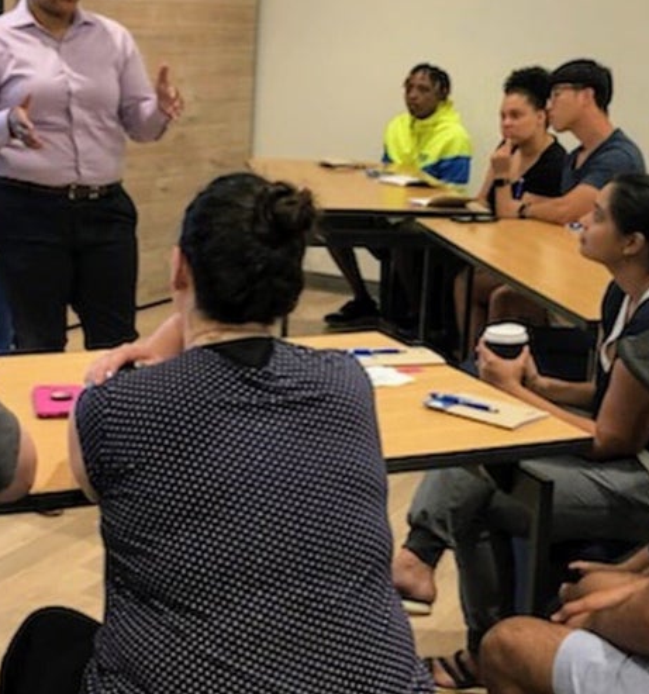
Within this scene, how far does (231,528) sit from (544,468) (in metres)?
1.17

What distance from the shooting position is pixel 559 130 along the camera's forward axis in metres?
4.50

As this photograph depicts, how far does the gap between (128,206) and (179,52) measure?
2.65 meters

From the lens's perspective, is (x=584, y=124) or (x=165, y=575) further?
(x=584, y=124)

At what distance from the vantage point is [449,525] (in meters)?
2.73

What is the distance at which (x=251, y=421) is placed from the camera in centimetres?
145

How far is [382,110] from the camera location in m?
6.53

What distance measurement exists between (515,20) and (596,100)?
5.87ft

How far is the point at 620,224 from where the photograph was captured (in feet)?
8.27

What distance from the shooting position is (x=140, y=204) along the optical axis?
5.81 m

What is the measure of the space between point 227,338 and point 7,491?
34 centimetres

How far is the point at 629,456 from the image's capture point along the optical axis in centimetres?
242

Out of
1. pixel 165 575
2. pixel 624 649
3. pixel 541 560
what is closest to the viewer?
pixel 165 575

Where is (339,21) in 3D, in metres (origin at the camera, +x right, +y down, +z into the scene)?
(0.08, -1.66, 6.54)

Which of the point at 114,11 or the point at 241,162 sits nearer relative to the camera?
the point at 114,11

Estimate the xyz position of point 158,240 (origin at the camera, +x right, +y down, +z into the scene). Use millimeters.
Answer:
(-791, -509, 6025)

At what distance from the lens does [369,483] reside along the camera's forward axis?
59.0 inches

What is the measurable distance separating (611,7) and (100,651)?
4.90 m

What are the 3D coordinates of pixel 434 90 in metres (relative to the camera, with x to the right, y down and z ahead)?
(0.50, -1.17, 5.86)

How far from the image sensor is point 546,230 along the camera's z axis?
440 cm

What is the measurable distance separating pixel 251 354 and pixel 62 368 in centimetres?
91

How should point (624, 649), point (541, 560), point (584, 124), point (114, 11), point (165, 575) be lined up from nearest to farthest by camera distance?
point (165, 575)
point (624, 649)
point (541, 560)
point (584, 124)
point (114, 11)
